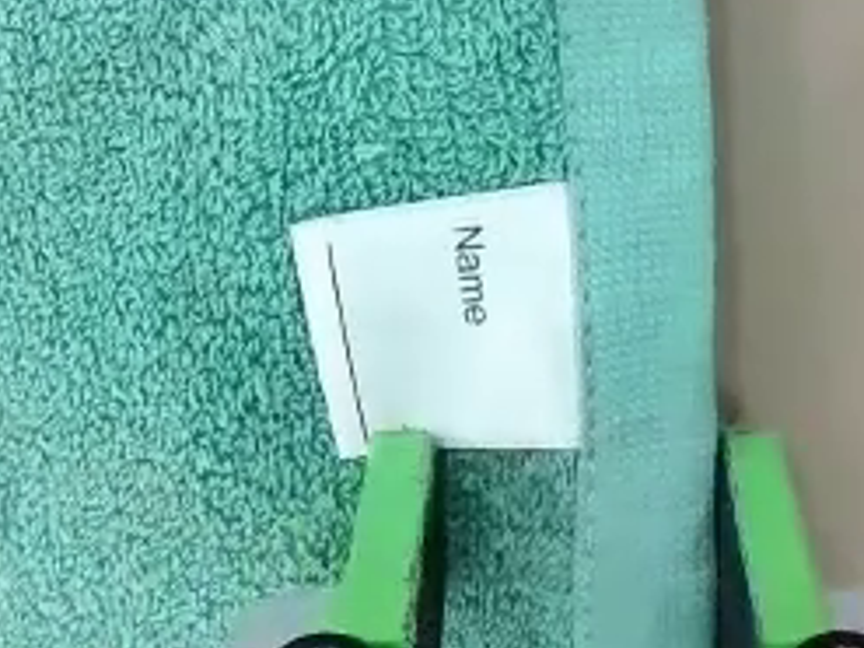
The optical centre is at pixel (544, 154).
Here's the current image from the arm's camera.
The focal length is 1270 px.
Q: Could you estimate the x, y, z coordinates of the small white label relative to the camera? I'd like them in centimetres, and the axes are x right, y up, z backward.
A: (-1.2, -1.7, -14.4)
